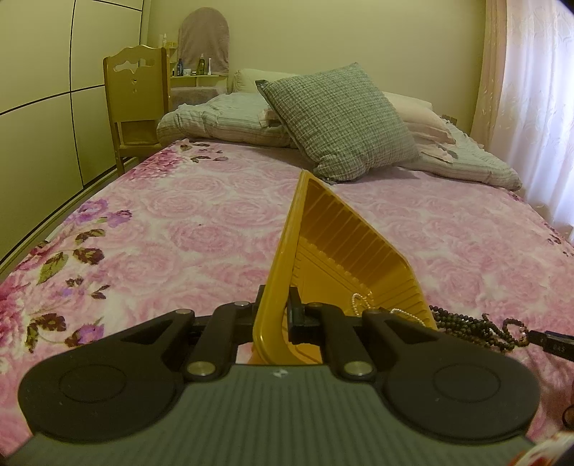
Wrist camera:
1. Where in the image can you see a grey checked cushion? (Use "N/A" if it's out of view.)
column 341, row 122
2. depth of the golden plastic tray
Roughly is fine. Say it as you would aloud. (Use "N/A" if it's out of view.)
Fourteen inches.
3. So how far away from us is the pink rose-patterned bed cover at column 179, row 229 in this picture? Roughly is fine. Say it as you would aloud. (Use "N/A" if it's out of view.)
Seventeen inches.
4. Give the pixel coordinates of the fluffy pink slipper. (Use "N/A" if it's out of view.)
N/A
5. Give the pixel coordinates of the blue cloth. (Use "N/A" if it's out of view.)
N/A
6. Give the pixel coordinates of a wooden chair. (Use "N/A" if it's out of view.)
column 136, row 97
